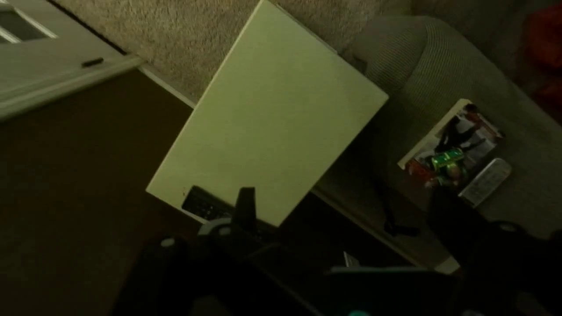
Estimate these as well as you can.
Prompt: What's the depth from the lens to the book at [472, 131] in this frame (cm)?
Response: Approximately 60.4 cm

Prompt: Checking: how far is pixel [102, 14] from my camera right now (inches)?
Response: Approximately 47.5 in

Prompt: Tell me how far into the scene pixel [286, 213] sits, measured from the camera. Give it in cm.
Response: Approximately 64.4 cm

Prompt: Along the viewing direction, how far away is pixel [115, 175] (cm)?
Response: Approximately 74.1 cm

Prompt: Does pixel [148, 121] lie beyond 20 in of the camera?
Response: Yes

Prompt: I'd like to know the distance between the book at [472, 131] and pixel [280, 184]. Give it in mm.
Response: Approximately 374 mm

